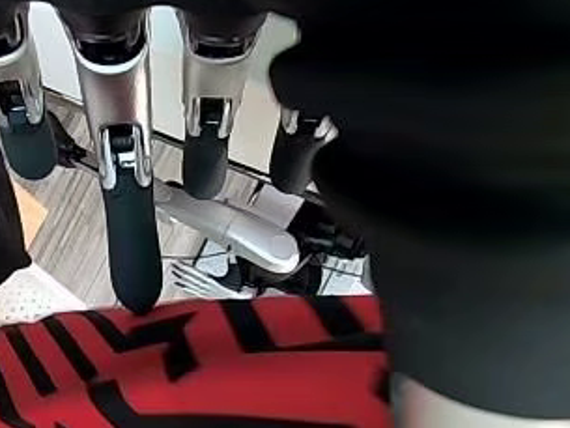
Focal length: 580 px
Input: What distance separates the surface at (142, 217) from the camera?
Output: The depth of the surface at (142, 217) is 15.0 centimeters.
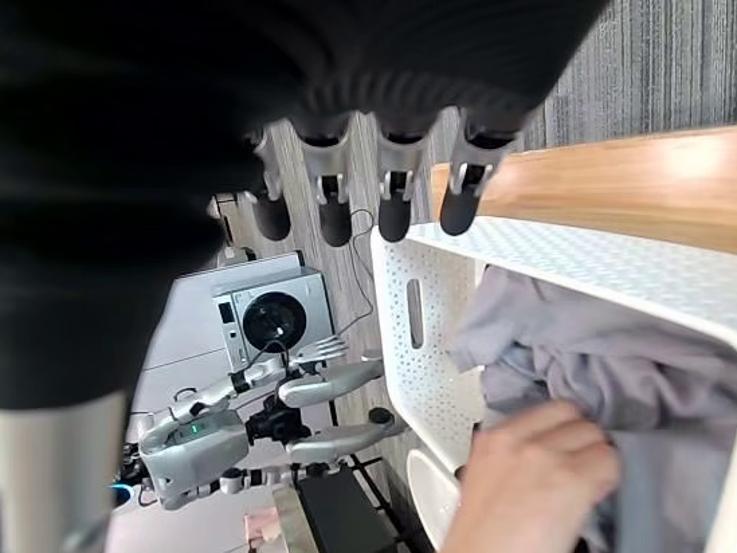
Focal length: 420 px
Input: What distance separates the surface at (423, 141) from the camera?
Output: The depth of the surface at (423, 141) is 13.4 centimeters.
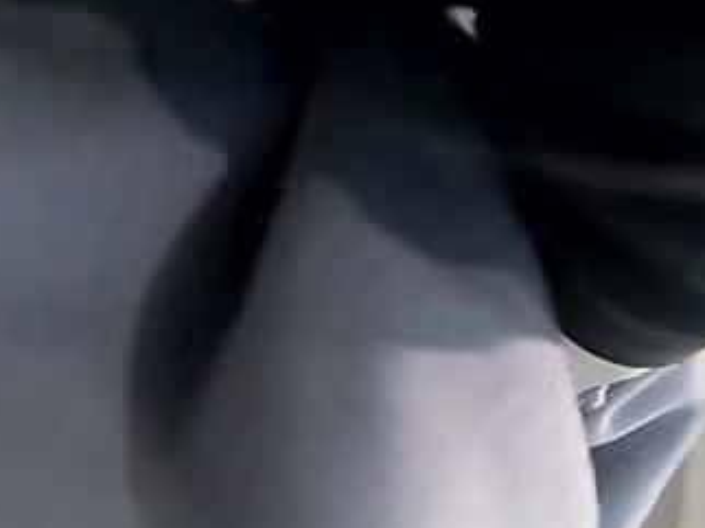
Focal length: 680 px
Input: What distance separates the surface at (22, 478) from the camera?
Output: The depth of the surface at (22, 478) is 6.1 centimeters.
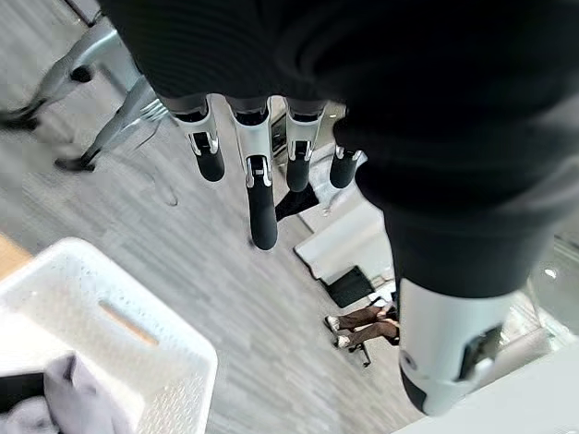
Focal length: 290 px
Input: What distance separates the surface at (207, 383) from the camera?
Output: The depth of the surface at (207, 383) is 37.3 centimeters.
